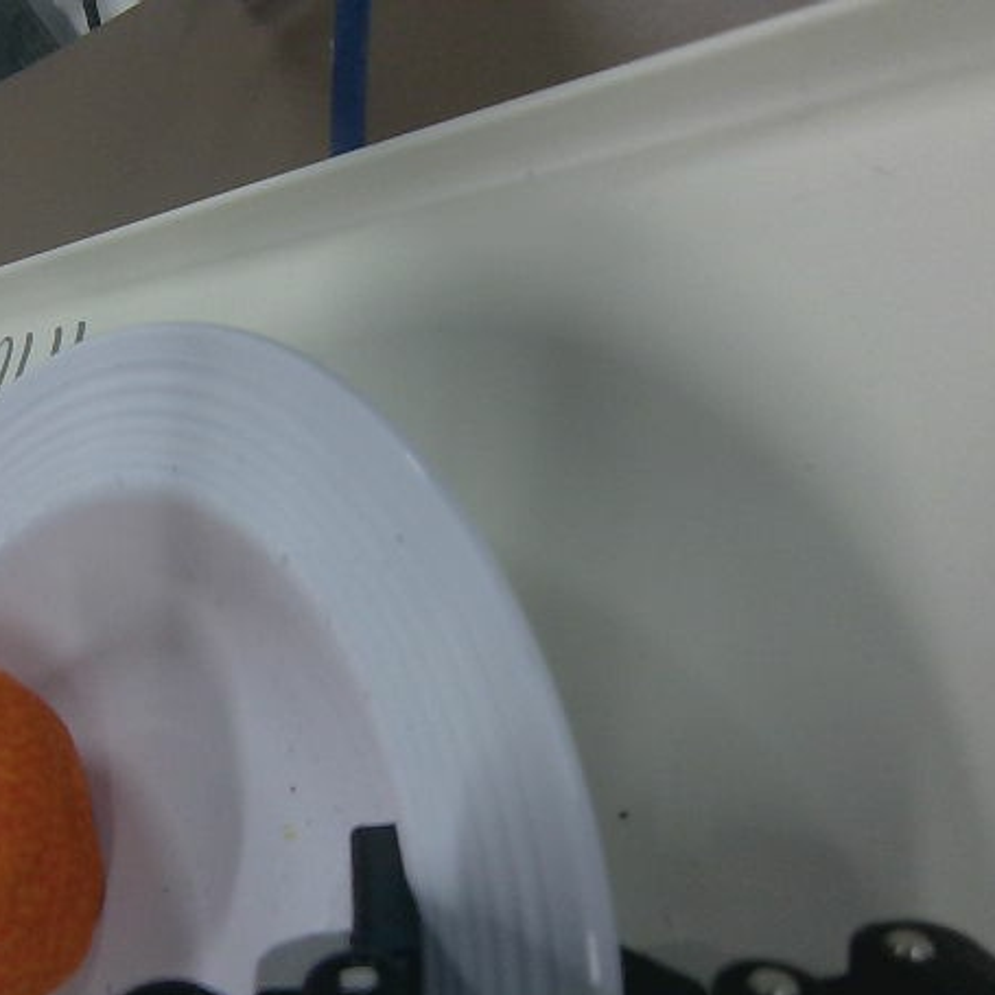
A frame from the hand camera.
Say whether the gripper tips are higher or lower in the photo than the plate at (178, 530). lower
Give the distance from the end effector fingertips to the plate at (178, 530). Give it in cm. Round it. 7 centimeters
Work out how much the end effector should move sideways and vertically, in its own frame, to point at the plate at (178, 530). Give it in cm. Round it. left 4 centimeters, up 6 centimeters
